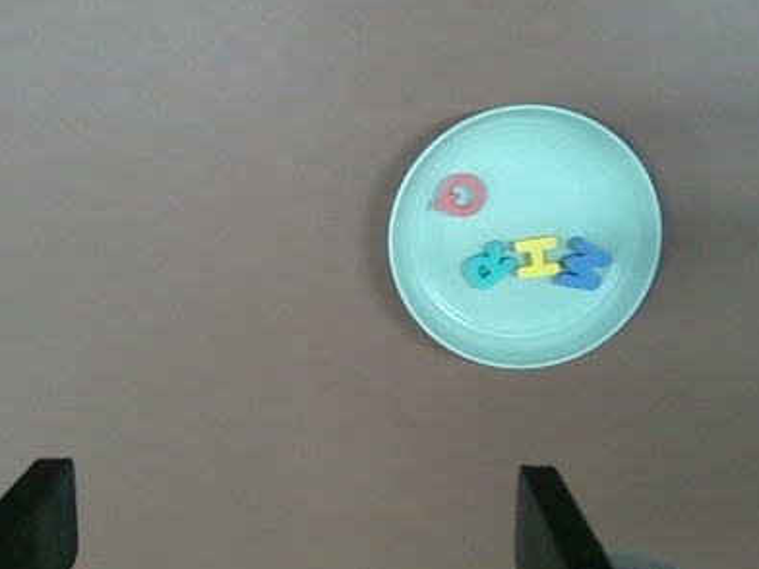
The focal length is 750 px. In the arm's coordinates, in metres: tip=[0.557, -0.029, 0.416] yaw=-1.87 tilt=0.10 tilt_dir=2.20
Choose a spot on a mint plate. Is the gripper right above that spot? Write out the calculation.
Mint plate: pixel (523, 329)
Going straight down, the gripper lands at: (363, 209)
Gap right in the image ≈ 0.123 m
Gap up in the image ≈ -0.097 m
Image right, in the arm's axes = (cos(yaw), sin(yaw)) = (cos(-1.87), sin(-1.87)) = (-0.295, -0.956)
Image up, in the arm's axes = (-sin(yaw), cos(yaw)) = (0.956, -0.295)
Move = gap right * image right + gap up * image up = 0.123 * (-0.295, -0.956) + (-0.097) * (0.956, -0.295) = (-0.129, -0.089) m
Goal = tip + move = (0.557, -0.029) + (-0.129, -0.089) = (0.428, -0.118) m
Length of the move = sqrt((-0.129)^2 + (-0.089)^2) = 0.157 m
Lined up (within 0.02 m)? 0.157 >= 0.02, so no
